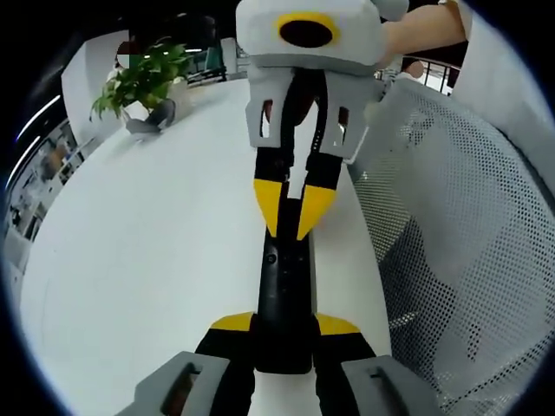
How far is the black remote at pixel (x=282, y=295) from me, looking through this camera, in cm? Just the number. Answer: 12.0
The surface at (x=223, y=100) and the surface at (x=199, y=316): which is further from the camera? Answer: surface at (x=223, y=100)
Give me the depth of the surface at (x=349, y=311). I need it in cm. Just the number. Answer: 12.4
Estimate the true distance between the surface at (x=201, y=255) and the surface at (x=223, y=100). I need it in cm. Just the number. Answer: 63.7
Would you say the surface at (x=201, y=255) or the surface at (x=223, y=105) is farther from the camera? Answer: surface at (x=223, y=105)
